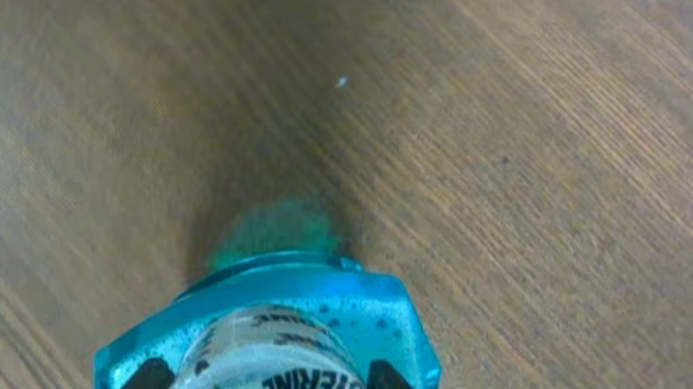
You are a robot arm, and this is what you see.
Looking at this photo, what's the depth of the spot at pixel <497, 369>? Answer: Looks like 10.0in.
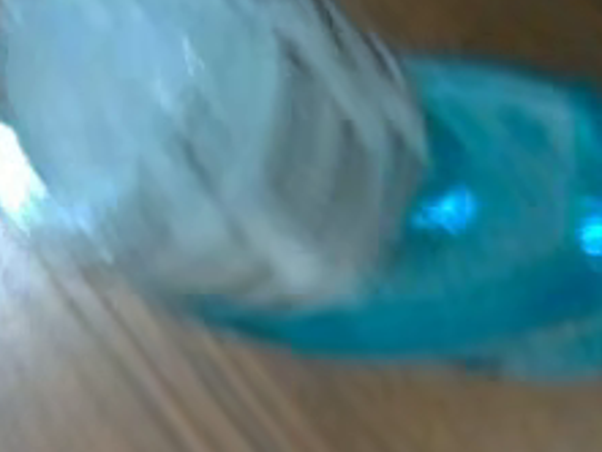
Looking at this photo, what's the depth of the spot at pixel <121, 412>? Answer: Looks like 11.1in.
